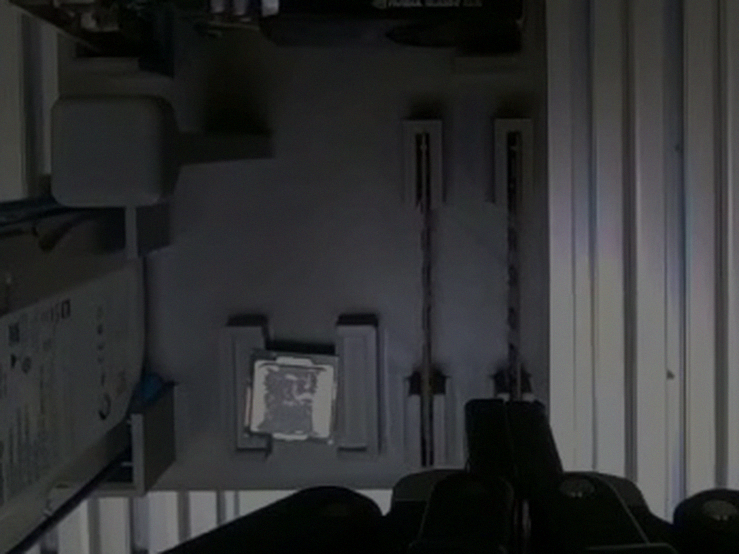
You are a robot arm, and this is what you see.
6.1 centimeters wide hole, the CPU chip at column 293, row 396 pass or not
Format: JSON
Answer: {"answer": true}
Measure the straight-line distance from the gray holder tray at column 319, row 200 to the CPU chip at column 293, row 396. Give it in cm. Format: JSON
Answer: {"answer_cm": 8.1}
